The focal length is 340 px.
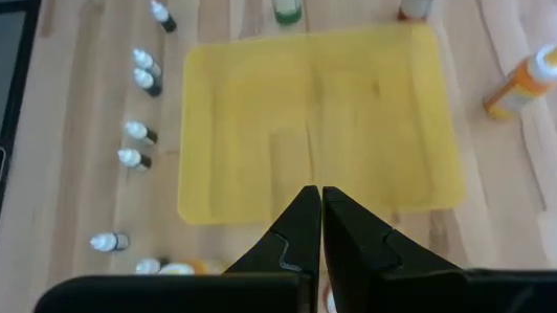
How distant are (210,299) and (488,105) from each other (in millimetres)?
404

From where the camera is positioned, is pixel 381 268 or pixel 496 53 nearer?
pixel 381 268

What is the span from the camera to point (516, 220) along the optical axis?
33.1cm

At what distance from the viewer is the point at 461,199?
34.4cm

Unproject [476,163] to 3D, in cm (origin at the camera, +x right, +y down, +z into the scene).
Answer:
(21.1, 0.8, 35.2)

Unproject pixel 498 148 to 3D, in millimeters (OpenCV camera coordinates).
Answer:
(237, -9, 353)

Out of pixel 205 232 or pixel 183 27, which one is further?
pixel 183 27

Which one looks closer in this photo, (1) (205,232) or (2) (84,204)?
(1) (205,232)

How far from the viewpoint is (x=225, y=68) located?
0.414 m

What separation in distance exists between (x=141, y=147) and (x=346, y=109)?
24.4 centimetres

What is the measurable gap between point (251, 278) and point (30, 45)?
572 millimetres

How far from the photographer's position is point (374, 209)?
35.3 centimetres

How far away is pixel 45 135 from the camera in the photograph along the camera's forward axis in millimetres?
429

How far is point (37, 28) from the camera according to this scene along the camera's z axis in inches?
18.75

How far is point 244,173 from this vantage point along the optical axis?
0.383 m

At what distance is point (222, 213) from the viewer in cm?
37.4

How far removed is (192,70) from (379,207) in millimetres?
250

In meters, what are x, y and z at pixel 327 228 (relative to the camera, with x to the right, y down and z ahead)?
(0.014, 0.020, 0.095)

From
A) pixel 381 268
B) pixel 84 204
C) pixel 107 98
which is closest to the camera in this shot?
pixel 381 268

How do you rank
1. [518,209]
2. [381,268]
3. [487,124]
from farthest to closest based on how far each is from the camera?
[487,124]
[518,209]
[381,268]

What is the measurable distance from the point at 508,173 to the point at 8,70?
2.071 feet

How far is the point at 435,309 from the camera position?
42 mm

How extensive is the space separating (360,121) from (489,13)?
8.42 inches
